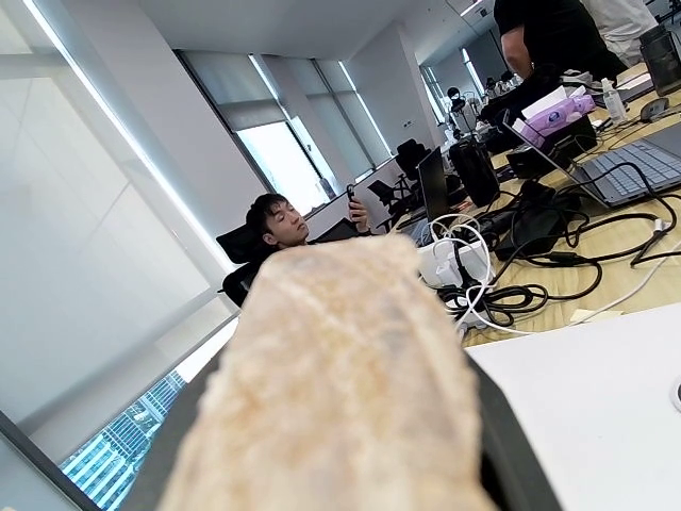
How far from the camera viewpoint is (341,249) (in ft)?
0.34

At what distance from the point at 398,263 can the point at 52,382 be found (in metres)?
1.62

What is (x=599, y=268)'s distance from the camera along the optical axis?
1.476ft

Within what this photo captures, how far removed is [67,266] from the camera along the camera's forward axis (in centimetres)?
136.0

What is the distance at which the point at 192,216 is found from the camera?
5.583 feet

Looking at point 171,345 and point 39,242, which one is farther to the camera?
point 171,345

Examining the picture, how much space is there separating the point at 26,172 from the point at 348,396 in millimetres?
1900

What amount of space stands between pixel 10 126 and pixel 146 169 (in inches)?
20.80

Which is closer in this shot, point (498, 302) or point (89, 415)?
point (498, 302)

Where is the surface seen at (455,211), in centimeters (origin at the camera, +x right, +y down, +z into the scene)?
(41.1, -22.2, 114.6)

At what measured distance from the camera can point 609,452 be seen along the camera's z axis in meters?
0.25

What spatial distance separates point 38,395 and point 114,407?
26.2cm

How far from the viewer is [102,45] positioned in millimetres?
1465

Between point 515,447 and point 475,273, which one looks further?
point 475,273

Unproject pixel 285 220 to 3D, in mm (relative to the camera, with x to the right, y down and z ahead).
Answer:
(-216, -209, 1274)

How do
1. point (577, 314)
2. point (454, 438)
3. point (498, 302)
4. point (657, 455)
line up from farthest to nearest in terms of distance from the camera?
point (498, 302), point (577, 314), point (657, 455), point (454, 438)

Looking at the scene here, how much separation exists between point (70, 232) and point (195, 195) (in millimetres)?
540

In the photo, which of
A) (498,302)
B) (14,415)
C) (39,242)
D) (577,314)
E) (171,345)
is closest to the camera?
(577,314)

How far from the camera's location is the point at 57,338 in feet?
4.14

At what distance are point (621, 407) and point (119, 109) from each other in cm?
202.1

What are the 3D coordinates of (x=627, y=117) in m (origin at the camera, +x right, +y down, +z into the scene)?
(0.866, -0.471, 0.965)

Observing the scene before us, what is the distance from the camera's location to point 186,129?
168.5 cm

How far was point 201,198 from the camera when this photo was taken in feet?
5.33
